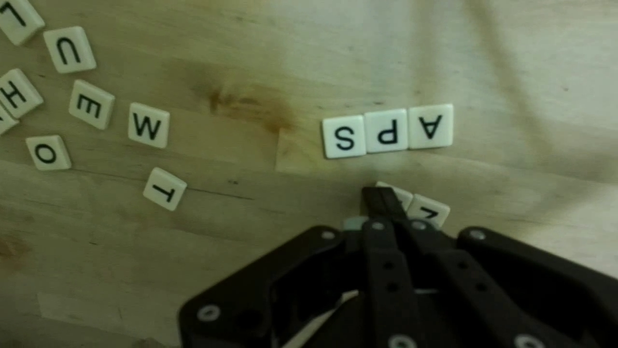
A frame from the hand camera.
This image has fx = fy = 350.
**Question:** As the camera sees it, on which side, right or left, is the block at pixel (x=67, y=42) free to be touched without a sideways swipe also catching the tile at pixel (x=342, y=128)?
**Answer:** Left.

**Question:** For a narrow frame that holds only half the photo, right or left, which half should go in so the block at pixel (x=67, y=42) is included?
**Answer:** Left.

